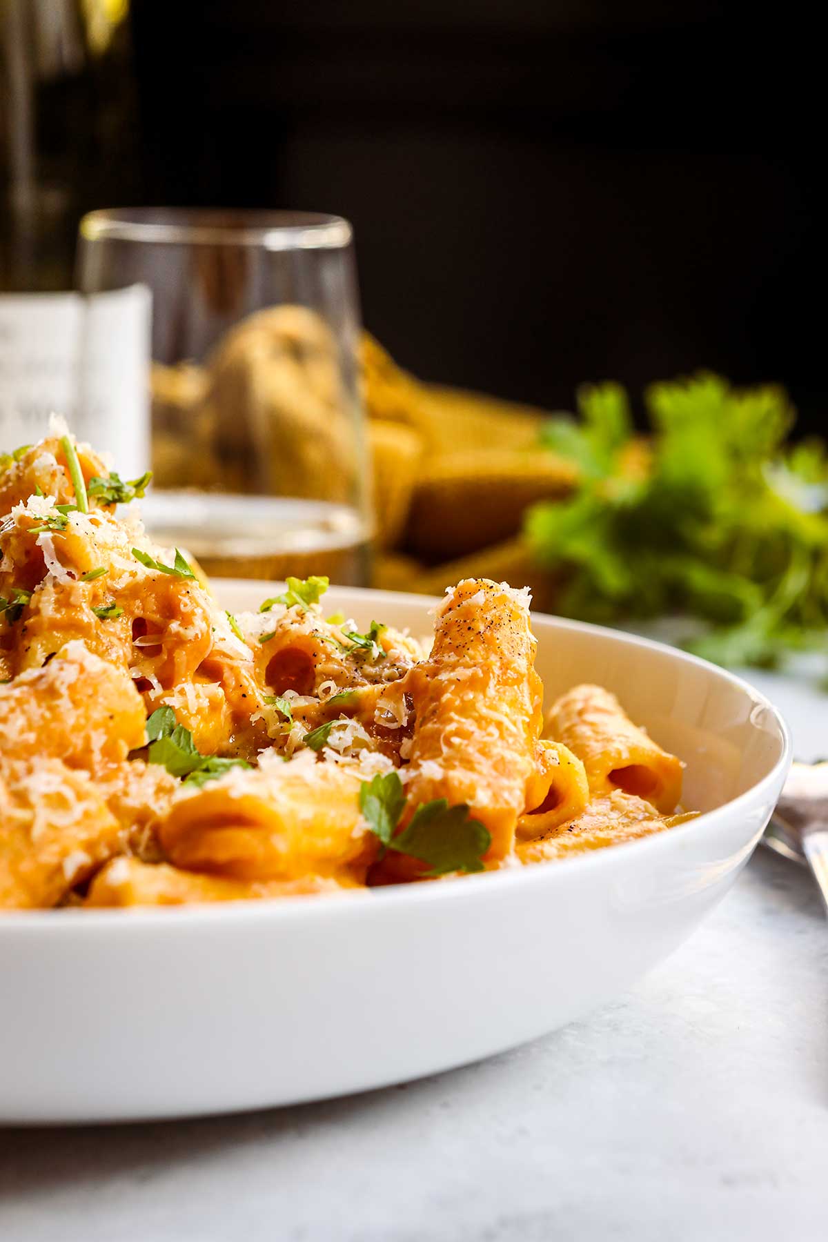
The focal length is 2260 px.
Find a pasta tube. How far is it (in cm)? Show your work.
Pixel: (478, 709)
Endpoints: (483, 577), (488, 858)
Size in the image = √((488 − 483)² + (858 − 577)²) = 281 px
True size ≈ 4.6 cm
Depth = focal length × true size / size in the image = 2260 × 4.6 / 281 = 37.0 cm
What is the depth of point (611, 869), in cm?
31.9
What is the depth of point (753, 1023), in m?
0.374
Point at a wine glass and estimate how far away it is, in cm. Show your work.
Pixel: (245, 383)
Endpoints: (196, 211), (301, 573)
Size in the image = √((301 − 196)² + (573 − 211)²) = 377 px
True size ≈ 9.9 cm
Depth = focal length × true size / size in the image = 2260 × 9.9 / 377 = 59.3 cm
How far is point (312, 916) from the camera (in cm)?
29.9
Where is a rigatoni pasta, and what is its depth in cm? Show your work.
Pixel: (615, 748)
Endpoints: (559, 698), (677, 802)
Size in the image = √((677 − 559)² + (802 − 698)²) = 157 px
True size ≈ 3.0 cm
Depth = focal length × true size / size in the image = 2260 × 3.0 / 157 = 43.2 cm
